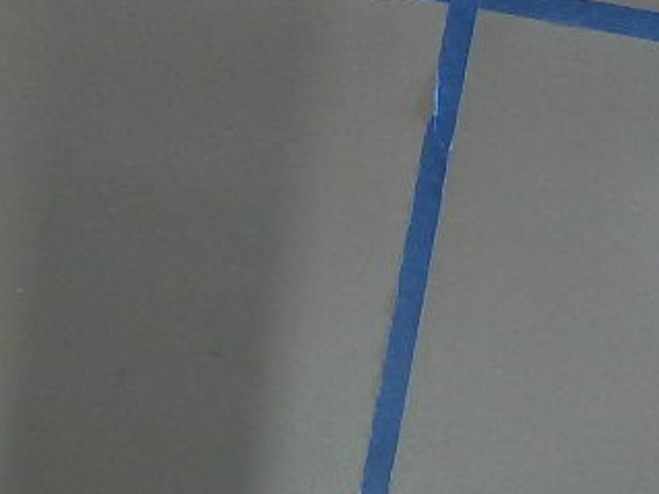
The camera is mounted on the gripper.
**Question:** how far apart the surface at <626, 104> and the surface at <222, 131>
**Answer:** 139 mm

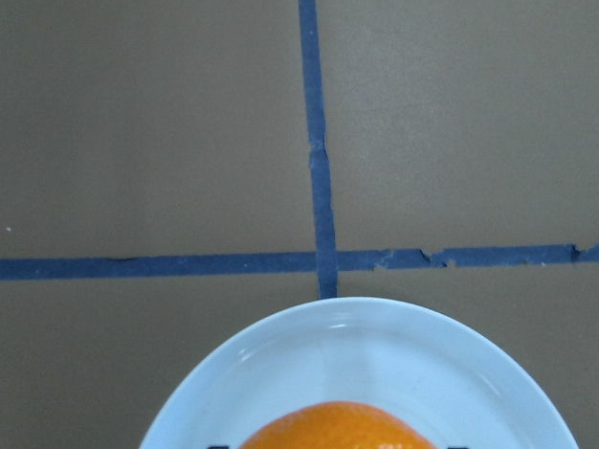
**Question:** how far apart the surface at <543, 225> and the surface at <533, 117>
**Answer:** 61 mm

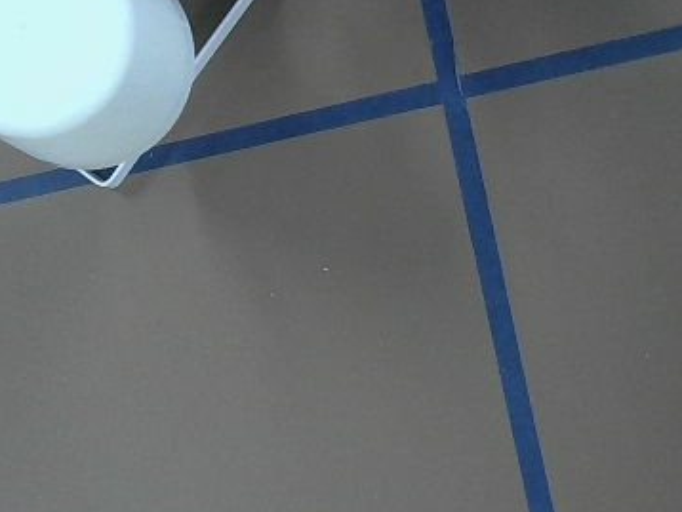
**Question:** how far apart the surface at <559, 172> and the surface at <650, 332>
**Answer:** 77 mm

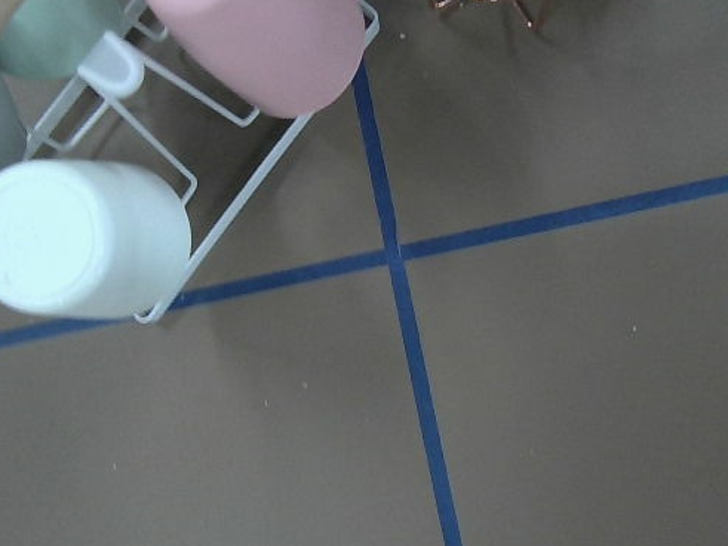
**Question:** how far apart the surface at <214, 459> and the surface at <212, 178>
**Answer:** 172 mm

